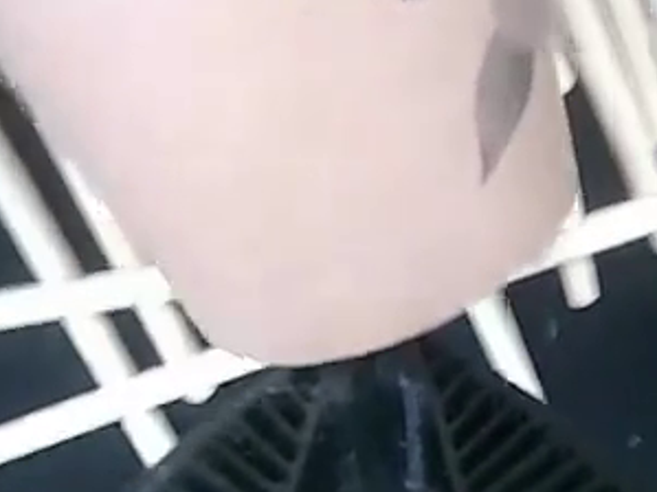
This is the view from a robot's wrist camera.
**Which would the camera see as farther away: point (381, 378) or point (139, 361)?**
point (139, 361)

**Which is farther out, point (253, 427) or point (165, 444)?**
point (165, 444)

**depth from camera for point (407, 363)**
roughly 123 mm

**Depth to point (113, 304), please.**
roughly 168 mm

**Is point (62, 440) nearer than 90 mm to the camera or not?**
no

